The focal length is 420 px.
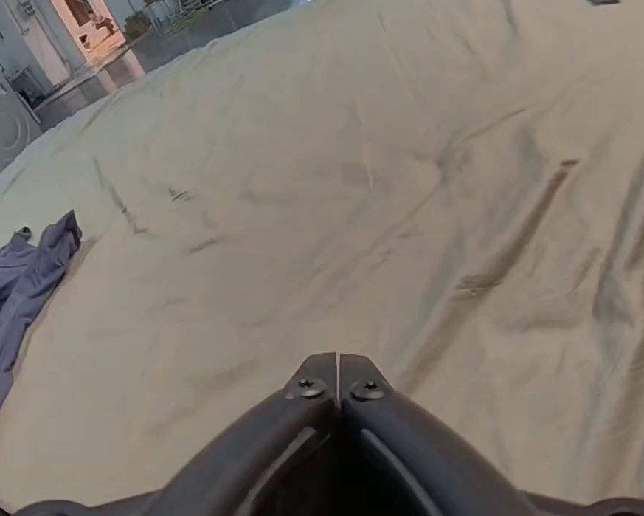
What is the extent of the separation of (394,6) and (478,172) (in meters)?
0.520

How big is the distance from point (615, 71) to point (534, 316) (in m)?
0.282

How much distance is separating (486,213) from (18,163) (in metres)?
1.426

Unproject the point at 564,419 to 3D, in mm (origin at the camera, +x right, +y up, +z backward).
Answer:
(118, -86, -179)

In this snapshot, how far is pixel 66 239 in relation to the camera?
50.2 centimetres

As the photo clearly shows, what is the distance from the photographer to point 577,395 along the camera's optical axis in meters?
0.183

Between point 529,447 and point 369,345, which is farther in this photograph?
point 369,345

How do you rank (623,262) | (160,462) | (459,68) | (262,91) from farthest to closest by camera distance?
(262,91) → (459,68) → (160,462) → (623,262)

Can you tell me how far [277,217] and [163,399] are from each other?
0.186m

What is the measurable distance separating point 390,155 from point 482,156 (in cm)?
8.8

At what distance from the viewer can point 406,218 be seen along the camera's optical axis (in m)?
0.314

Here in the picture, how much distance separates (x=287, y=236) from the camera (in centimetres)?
35.6

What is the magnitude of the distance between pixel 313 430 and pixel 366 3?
2.781ft

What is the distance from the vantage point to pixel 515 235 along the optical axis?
26.2 centimetres

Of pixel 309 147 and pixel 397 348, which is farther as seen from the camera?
pixel 309 147

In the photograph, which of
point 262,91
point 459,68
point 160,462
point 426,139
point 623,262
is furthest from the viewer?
point 262,91

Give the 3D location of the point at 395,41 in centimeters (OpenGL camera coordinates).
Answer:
(10.7, 31.1, -54.3)

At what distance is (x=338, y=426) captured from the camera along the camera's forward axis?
3.67 inches

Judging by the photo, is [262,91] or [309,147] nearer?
[309,147]

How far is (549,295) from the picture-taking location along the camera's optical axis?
0.739 ft

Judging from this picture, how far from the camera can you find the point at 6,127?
2.238 m

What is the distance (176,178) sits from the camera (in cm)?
51.3

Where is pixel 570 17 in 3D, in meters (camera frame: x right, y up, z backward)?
(0.319, 0.293, -0.406)
